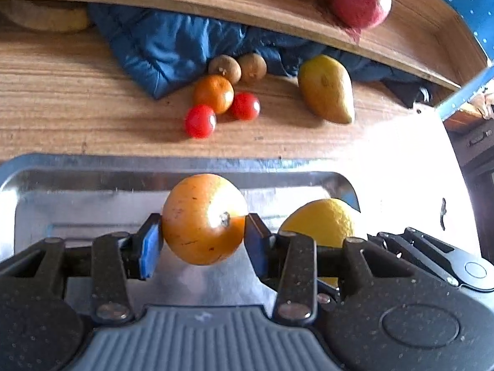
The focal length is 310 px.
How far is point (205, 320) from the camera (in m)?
0.056
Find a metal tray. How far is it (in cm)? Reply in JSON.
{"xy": [76, 199], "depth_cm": 18.8}
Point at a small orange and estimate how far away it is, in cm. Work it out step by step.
Position in the image: (213, 91)
Edges: (196, 85), (232, 100)
Size in the image = sqrt((232 - 196)^2 + (100 - 85)^2) = 39 px
Real size: about 3.1 cm
Distance = focal length * real size / size in the image = 310 * 3.1 / 39 = 24.6 cm
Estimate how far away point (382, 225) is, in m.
0.269
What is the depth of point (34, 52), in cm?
22.4
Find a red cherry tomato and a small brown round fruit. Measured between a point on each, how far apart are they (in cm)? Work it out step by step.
Red cherry tomato: at (201, 119), depth: about 22.6 cm
Small brown round fruit: at (225, 67), depth: about 25.3 cm
Offset across the image: about 5.1 cm
Depth offset = 25.3 - 22.6 = 2.7 cm
Total distance = sqrt(offset across the image^2 + depth offset^2) = sqrt(5.1^2 + 2.7^2) = 5.8 cm
